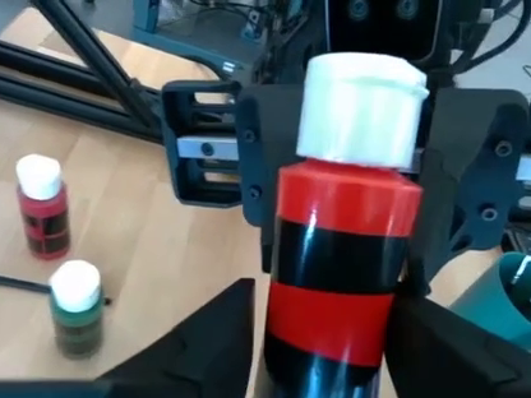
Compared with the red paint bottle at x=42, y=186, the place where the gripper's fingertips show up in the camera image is lower.
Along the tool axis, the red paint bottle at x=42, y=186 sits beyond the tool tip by 192 mm.
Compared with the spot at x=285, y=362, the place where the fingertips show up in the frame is higher.
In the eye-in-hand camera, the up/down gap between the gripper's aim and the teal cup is 134 mm down.
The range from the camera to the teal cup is 356 mm.
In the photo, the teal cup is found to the right of the gripper.
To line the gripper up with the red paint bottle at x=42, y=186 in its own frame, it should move 184 mm left and 22 mm down.
